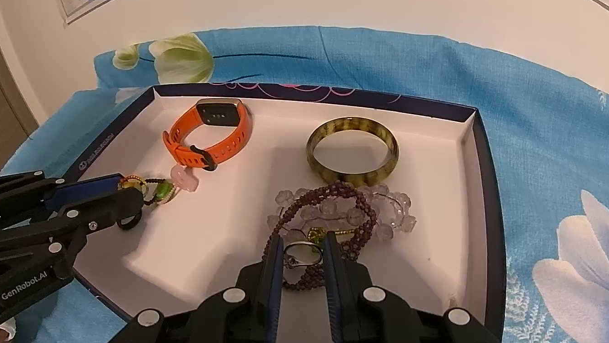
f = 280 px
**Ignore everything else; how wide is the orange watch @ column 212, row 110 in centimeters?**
6.7

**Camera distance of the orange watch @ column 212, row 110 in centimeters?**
21.8

